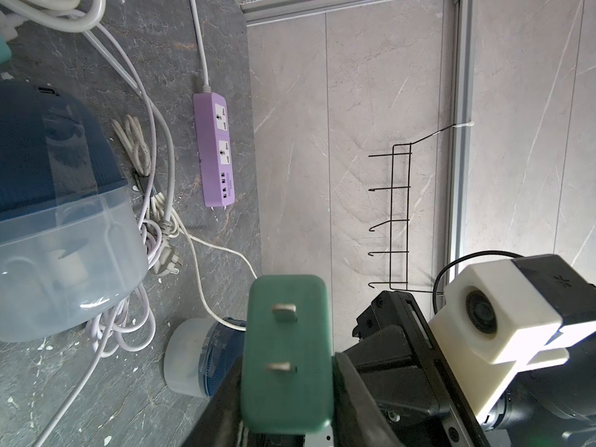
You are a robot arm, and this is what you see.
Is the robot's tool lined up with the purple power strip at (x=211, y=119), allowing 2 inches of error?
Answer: No
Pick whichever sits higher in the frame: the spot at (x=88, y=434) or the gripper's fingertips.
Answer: The gripper's fingertips are higher in the frame.
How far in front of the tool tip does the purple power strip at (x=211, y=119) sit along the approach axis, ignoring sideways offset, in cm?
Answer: 34.4 centimetres more.
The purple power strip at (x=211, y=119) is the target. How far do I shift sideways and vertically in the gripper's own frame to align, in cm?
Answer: You'd move 11.4 centimetres to the left and 4.3 centimetres up.
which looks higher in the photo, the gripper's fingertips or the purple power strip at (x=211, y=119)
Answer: In the photo, the purple power strip at (x=211, y=119) appears higher than the gripper's fingertips.
